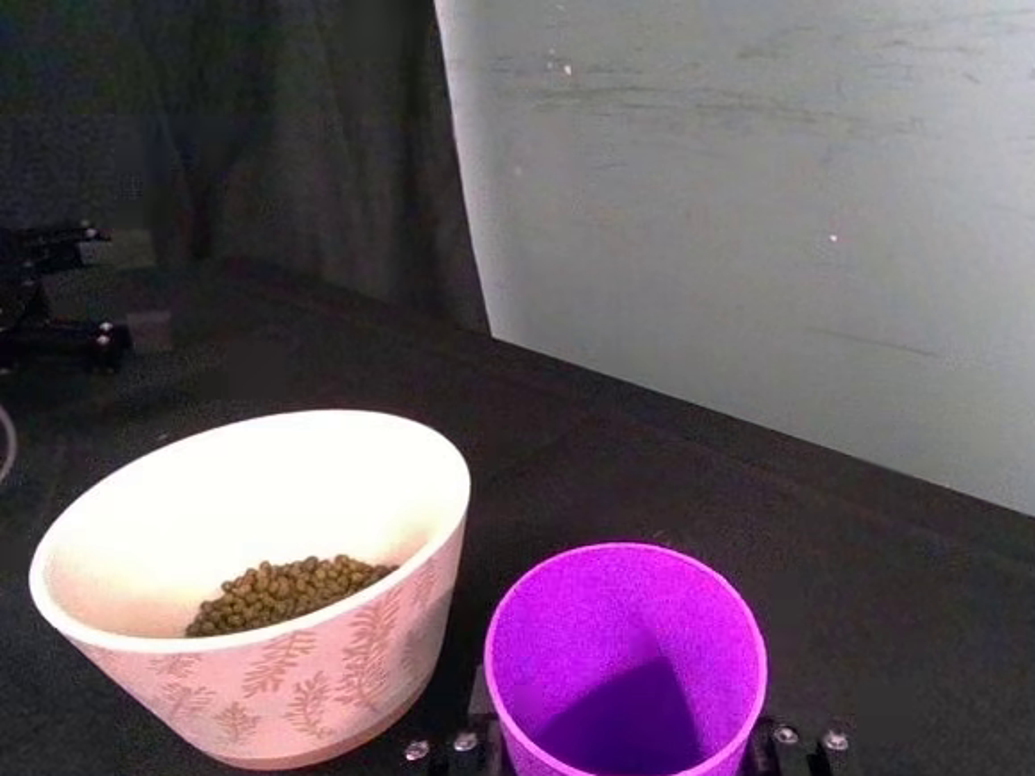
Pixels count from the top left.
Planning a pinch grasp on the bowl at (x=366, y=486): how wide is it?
About 13.3 cm.
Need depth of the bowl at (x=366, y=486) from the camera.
About 28.9 cm.
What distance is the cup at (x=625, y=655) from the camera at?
About 16.3 cm.
